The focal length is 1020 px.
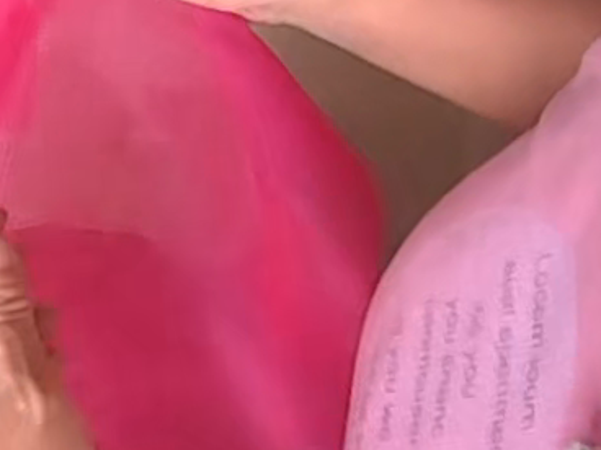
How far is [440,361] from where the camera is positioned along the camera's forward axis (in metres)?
0.346

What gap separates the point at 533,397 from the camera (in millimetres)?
304

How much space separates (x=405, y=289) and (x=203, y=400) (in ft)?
0.442

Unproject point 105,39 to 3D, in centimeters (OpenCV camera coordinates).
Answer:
(-8.7, -8.2, 44.4)

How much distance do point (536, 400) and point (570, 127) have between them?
90mm

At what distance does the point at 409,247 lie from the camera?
0.391m

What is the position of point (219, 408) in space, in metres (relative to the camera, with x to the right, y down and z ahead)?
(-0.037, 0.081, 0.465)

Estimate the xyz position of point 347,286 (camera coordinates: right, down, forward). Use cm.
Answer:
(2.0, 2.6, 44.8)

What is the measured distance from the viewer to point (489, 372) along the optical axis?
0.325m

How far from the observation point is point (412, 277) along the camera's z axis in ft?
1.235

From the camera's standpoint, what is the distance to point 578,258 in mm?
304

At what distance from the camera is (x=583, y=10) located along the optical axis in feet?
1.565

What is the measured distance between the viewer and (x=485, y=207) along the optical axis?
1.177ft

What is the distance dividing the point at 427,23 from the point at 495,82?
49 millimetres

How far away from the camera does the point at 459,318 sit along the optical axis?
0.346 metres
